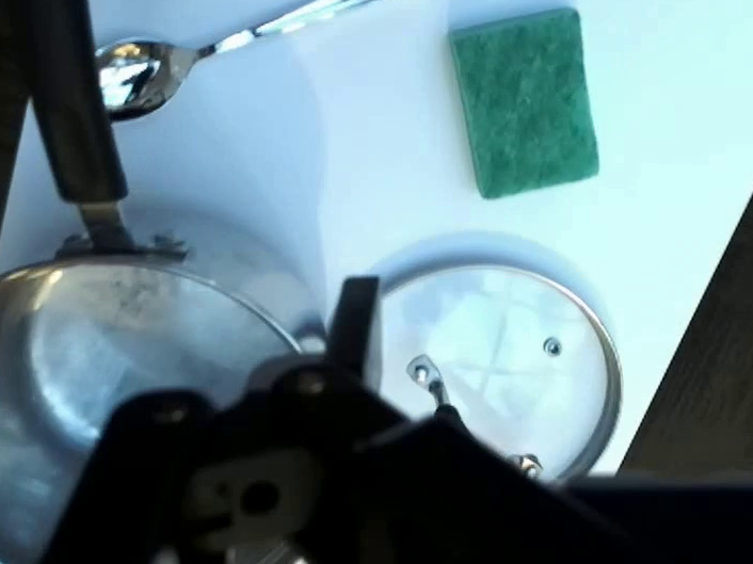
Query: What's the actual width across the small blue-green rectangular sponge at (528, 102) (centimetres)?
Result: 6.3
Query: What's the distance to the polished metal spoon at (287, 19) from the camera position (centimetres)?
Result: 35.8
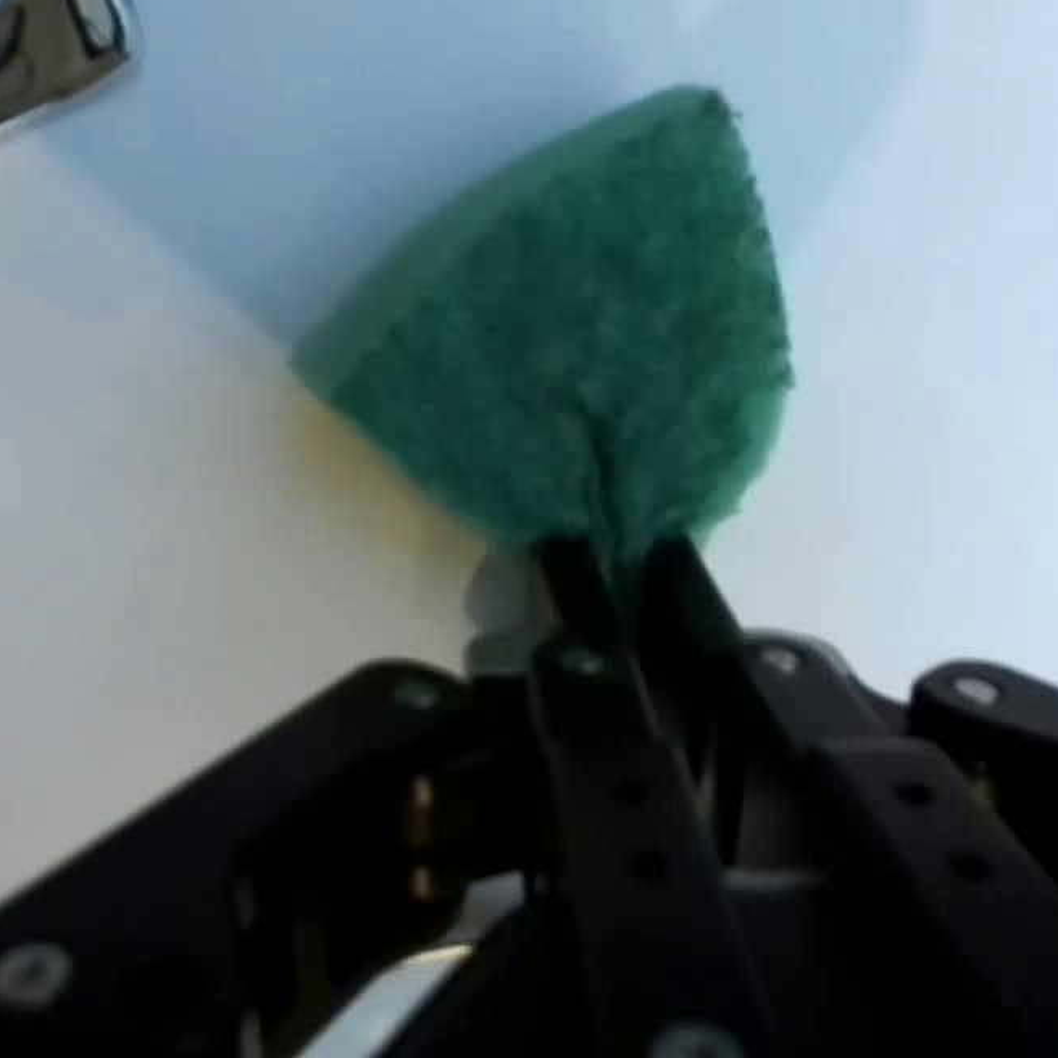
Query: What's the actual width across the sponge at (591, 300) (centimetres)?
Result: 6.4
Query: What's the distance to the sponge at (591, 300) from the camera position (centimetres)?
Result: 16.7
